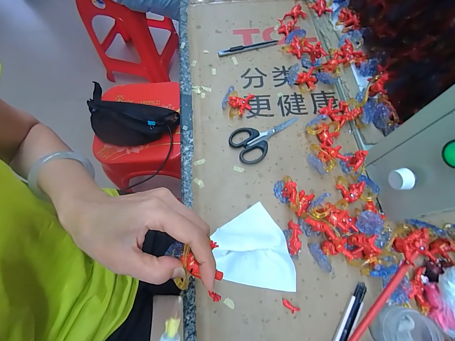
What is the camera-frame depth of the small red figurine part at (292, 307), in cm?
27.2
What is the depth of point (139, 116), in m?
0.58
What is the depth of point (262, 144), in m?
0.36
